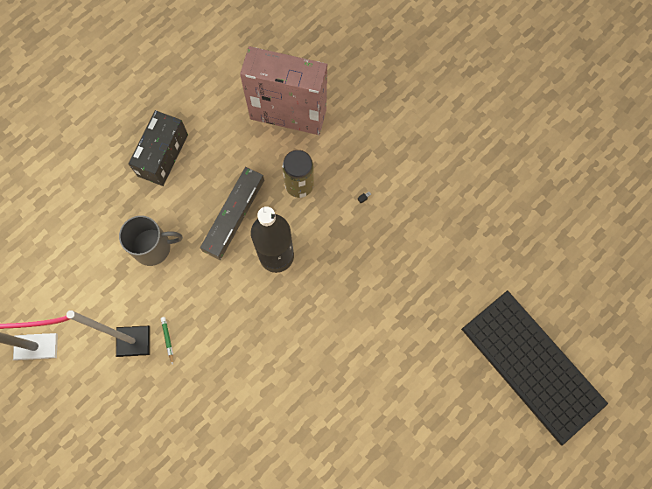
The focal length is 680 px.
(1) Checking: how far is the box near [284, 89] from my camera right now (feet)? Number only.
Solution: 4.5
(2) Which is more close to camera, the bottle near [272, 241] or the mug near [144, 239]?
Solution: bottle
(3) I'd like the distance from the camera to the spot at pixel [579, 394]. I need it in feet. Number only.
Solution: 4.6
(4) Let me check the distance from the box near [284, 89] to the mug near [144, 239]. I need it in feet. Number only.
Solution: 1.5
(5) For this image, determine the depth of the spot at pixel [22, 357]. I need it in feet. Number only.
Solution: 4.6
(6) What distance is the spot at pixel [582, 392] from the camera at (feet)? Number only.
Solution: 4.6
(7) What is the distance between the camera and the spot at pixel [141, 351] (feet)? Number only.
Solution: 4.6
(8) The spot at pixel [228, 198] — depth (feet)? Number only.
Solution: 4.8
